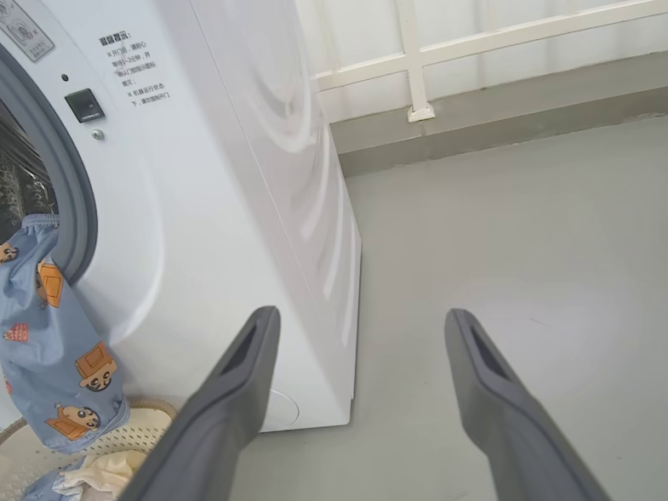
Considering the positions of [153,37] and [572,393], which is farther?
[572,393]

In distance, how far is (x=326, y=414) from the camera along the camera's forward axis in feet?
1.66

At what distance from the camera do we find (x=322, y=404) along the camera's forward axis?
495 millimetres

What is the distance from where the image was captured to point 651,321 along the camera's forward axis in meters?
0.54

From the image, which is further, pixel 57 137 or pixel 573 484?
pixel 57 137

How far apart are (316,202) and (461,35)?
0.78 metres

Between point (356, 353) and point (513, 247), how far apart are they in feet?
1.11

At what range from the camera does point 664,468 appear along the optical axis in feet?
1.32

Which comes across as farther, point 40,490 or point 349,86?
point 349,86

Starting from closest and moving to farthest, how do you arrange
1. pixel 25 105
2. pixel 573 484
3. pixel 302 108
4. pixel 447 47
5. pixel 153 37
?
1. pixel 573 484
2. pixel 153 37
3. pixel 25 105
4. pixel 302 108
5. pixel 447 47

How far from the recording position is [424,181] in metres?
1.01

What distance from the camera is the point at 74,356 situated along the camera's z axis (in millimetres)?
416

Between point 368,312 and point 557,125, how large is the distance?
0.69 m

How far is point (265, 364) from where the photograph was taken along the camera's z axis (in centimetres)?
9.1

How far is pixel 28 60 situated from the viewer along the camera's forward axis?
11.69 inches

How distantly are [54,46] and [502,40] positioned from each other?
39.68 inches

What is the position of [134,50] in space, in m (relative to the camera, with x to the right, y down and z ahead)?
(-0.128, -0.129, 0.272)

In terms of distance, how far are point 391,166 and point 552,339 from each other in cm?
64.7

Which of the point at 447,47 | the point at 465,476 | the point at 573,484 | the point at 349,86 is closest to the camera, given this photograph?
the point at 573,484

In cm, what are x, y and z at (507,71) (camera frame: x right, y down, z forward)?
(48.4, -49.8, 114.8)

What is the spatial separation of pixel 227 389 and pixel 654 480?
1.668 feet

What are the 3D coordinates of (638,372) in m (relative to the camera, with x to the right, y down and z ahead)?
(0.368, 0.149, 0.489)

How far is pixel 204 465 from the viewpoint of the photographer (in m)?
0.06
